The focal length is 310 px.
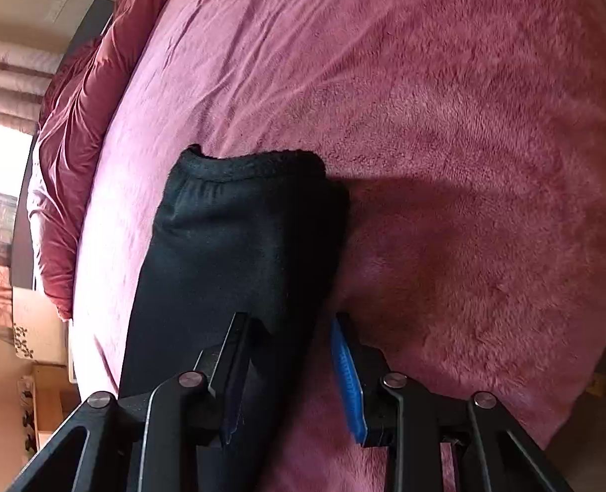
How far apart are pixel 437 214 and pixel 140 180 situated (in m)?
0.360

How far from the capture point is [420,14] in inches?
4.46

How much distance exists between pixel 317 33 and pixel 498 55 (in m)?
0.121

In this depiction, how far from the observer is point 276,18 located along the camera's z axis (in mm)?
205

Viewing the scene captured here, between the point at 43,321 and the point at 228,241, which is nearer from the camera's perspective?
the point at 228,241

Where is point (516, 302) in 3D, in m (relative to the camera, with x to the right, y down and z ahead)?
(0.068, 0.018, 0.079)

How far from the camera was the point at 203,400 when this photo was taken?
0.073 m

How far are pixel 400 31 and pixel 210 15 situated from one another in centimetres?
33.2

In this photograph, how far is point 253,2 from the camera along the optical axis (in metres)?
0.242

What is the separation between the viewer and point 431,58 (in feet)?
0.357

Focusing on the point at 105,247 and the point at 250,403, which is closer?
the point at 250,403

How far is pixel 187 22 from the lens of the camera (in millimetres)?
390

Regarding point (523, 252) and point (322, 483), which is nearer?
point (523, 252)

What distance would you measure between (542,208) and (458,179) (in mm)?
33

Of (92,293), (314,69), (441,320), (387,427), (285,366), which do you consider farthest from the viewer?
(92,293)

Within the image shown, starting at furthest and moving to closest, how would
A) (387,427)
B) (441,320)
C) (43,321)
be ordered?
1. (43,321)
2. (441,320)
3. (387,427)

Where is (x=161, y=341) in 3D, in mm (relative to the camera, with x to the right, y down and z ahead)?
(-92, 63, 178)

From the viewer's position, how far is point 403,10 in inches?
4.72

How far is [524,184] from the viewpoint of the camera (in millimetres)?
81

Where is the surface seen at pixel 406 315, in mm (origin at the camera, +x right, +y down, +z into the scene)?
(38, 26, 106)

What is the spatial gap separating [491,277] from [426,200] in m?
0.038

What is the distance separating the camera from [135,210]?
1.113ft

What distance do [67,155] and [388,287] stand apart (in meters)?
1.192
